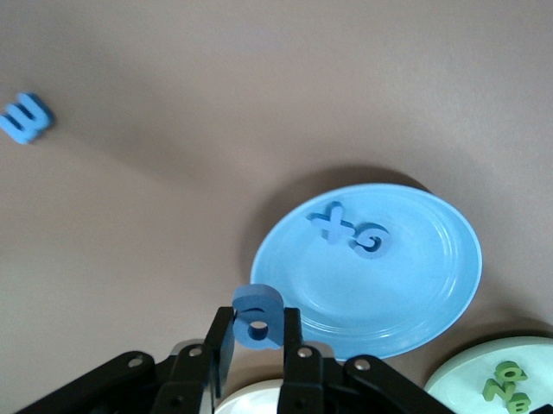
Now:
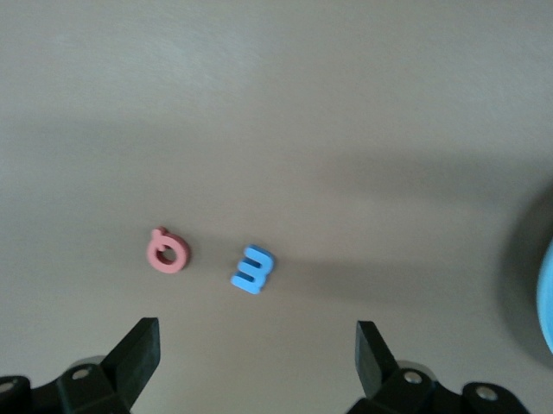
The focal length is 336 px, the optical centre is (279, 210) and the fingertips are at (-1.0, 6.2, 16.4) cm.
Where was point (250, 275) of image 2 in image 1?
[19, 123]
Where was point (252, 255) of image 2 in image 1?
[27, 104]
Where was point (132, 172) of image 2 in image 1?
out of view
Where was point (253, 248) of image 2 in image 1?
[30, 97]
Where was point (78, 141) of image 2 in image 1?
out of view
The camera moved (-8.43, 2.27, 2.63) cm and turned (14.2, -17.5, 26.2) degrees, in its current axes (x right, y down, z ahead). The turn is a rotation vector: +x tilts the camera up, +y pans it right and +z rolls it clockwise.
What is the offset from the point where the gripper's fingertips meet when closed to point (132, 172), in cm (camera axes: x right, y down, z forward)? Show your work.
Match in image 1: out of view, so can't triangulate
Depth: about 26.1 cm
Right of the camera = (x - centre x) * depth / focal length = (132 - 279) * 26.1 / 336 = -11.4 cm
Down from the camera = (y - centre y) * depth / focal length = (172 - 210) * 26.1 / 336 = -3.0 cm
Offset = (right, down, depth) - fingertips = (-11.4, -3.0, 26.1) - (-1.0, 6.2, 16.4) = (-10.4, -9.2, 9.7) cm
Would the fingertips close on that exact spot? no
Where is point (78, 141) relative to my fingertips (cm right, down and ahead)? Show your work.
Match in image 1: out of view, so can't triangulate
Depth: about 25.9 cm
Right of the camera: about -15.7 cm
Down from the camera: about -5.4 cm
Offset = (right, down, depth) - fingertips = (-15.7, -5.4, 25.9) - (-1.0, 6.2, 16.4) = (-14.7, -11.6, 9.5) cm
Would the fingertips close on that exact spot? no
